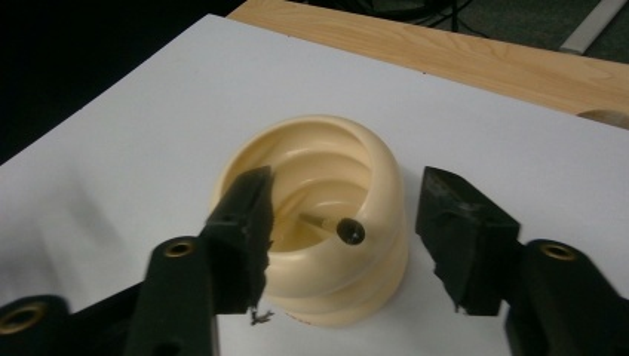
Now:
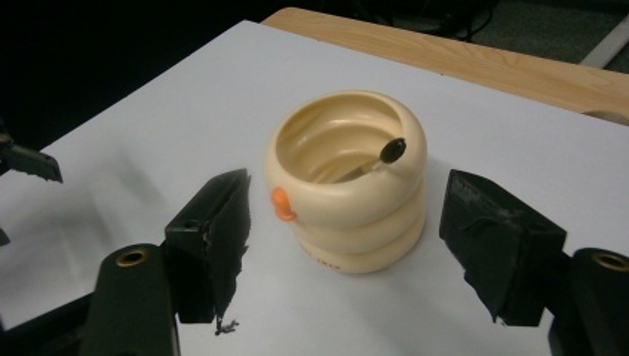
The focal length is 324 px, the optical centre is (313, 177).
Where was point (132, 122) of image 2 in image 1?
[87, 140]
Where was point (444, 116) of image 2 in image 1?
[427, 124]
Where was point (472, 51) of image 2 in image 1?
[457, 41]
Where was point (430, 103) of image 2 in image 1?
[412, 108]
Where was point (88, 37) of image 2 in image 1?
[30, 44]
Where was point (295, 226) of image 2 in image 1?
hidden
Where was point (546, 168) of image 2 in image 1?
[545, 186]
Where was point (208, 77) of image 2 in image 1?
[168, 84]
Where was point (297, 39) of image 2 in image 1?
[264, 35]
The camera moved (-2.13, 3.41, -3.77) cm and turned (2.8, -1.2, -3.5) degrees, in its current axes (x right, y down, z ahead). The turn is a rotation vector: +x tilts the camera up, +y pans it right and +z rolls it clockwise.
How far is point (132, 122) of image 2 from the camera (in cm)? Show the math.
In image 1: (87, 140)
Lens distortion: small
Corrected for the turn = (87, 140) rotated by (-2.8, 1.2, 3.5) degrees = (100, 143)
Disparity in x = 100 - 132 = -32 px
Pixels from centre = 100 - 313 = -213 px
Depth = (focal length · move right - pixels from centre · move ahead) / disparity = (324 · (-2.13) - (-213) · (-3.77)) / (-32) = (-690.12 - 803.01) / (-32) = -1493.13 / (-32) = 46.7 cm
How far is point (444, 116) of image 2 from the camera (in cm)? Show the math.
In image 1: (427, 124)
Lens distortion: small
Corrected for the turn = (427, 124) rotated by (-2.8, 1.2, 3.5) degrees = (436, 147)
Disparity in y = 147 - 116 = 31 px
Pixels from centre = 147 - 177 = -30 px
Depth = (focal length · move down - pixels from centre · move ahead) / disparity = (324 · 3.41 - (-30) · (-3.77)) / 31 = (1104.84 - 113.1) / 31 = 991.74 / 31 = 32.0 cm
